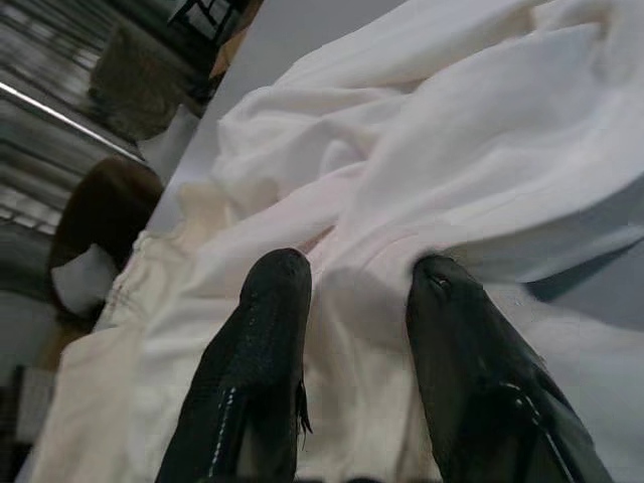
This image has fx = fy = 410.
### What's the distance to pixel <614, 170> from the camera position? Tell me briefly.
Looks like 10.9 cm.

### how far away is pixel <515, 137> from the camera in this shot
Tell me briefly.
13.0 cm from the camera.

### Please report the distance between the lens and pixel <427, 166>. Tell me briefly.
Around 13.1 cm.

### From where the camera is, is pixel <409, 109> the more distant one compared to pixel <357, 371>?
yes

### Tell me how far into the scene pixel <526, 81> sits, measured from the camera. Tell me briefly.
13.0 cm.

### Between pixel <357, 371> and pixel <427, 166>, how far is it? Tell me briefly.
Roughly 6.8 cm.

